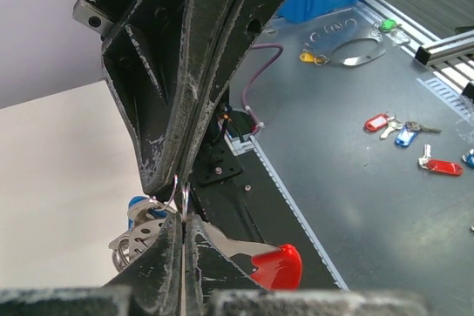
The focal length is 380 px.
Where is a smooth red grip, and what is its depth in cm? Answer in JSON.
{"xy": [277, 274], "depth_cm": 17.7}
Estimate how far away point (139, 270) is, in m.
0.090
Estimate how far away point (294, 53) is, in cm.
76.6
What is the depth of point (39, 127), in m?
0.708
